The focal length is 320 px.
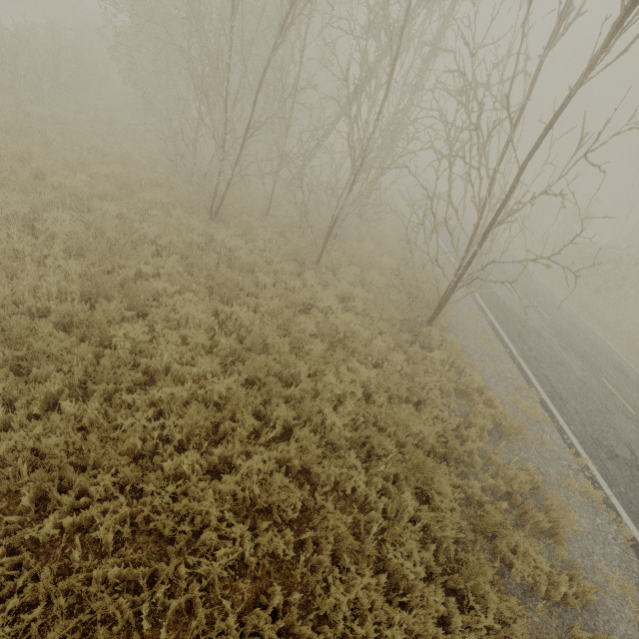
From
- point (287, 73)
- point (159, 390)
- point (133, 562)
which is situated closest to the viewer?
point (133, 562)

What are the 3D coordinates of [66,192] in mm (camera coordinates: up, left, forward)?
(3102, 6167, 7785)

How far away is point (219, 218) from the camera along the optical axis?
1064 centimetres

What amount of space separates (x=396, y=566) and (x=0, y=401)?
232 inches

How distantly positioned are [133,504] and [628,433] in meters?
12.2

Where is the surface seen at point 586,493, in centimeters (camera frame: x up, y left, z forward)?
(-379, -582, 696)

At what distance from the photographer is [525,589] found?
4945mm

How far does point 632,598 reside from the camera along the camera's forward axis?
547cm

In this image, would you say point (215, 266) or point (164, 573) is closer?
point (164, 573)

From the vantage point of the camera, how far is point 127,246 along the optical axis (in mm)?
7207

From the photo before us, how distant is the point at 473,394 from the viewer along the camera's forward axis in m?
7.86

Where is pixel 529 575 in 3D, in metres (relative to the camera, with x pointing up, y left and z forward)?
(-4.00, -3.28, 4.99)

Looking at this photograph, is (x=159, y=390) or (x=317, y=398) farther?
(x=317, y=398)

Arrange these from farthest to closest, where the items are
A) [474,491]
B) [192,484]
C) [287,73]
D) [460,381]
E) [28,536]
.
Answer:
1. [287,73]
2. [460,381]
3. [474,491]
4. [192,484]
5. [28,536]

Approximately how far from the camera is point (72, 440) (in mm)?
4078

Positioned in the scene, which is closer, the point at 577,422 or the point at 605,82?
the point at 577,422

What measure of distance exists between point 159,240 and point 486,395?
29.1 ft

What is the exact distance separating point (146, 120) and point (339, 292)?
1368 centimetres

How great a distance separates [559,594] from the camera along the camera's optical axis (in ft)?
15.8

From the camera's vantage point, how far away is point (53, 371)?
4.76 meters

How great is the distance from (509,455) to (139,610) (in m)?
7.09

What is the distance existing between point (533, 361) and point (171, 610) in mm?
11240

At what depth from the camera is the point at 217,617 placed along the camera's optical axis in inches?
130
